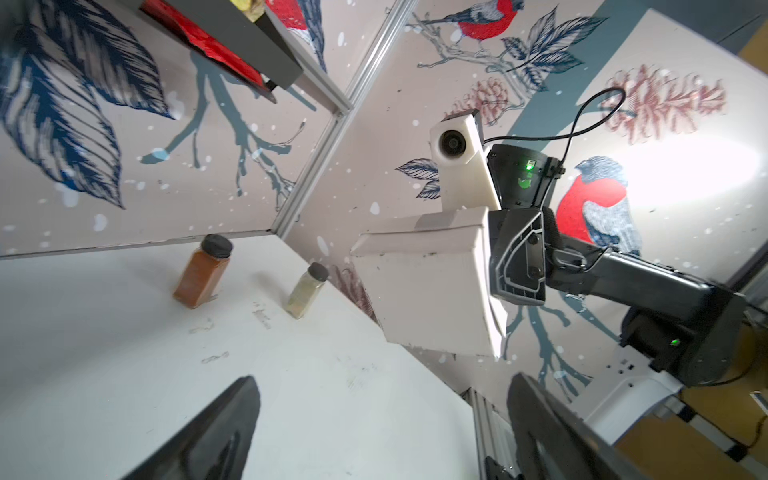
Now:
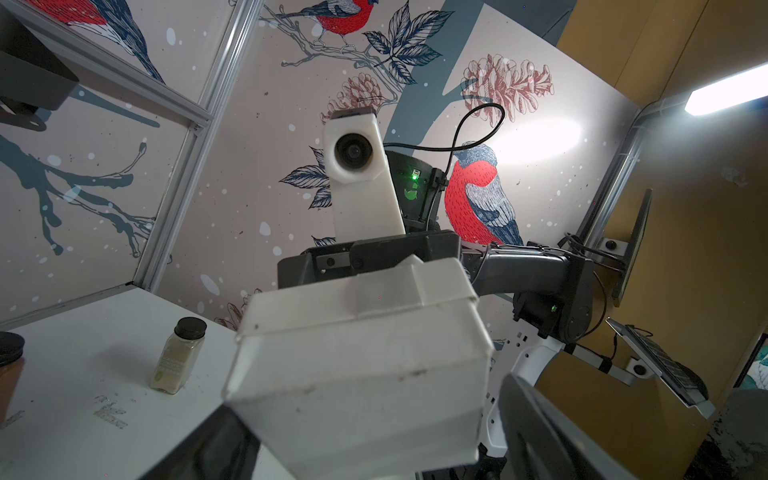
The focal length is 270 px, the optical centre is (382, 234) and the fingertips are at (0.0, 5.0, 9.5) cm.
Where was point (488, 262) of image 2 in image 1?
[605, 260]
